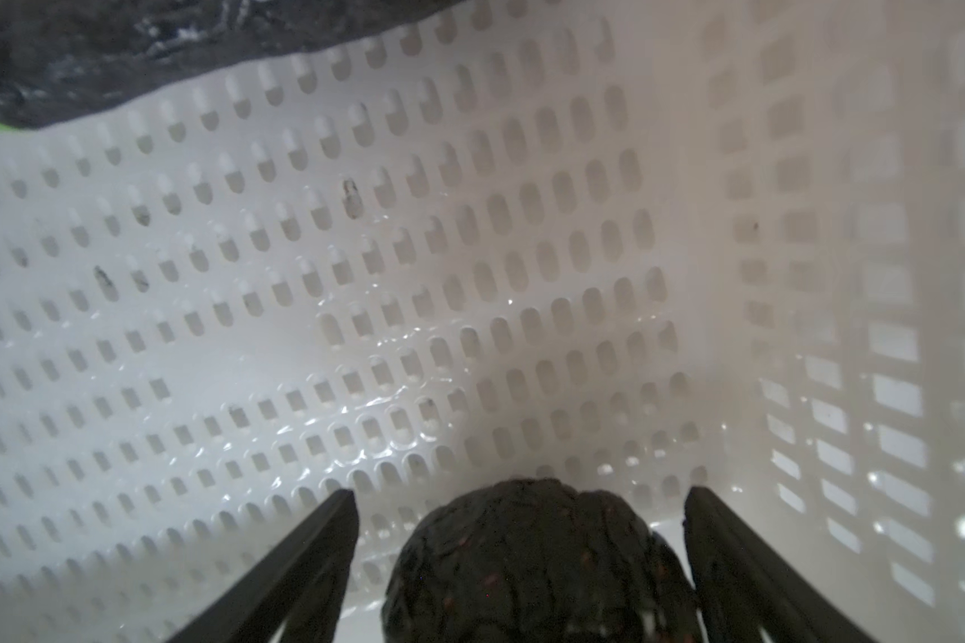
Input: Sideways and up-down adjustment to point the claw at the long dark green-tipped toy vegetable at (x=170, y=26)? Measure in cm.
Output: 6.6 left, 9.8 up
Input: My fingers vs the dark bumpy round toy food at (x=543, y=558): how far apart, left to right? Measure in cm.
Output: 0.5 right
Input: What is the projected distance from the fingertips to the long dark green-tipped toy vegetable at (x=170, y=26) along the approach direction? Measure in cm. Number only.
Output: 2.5
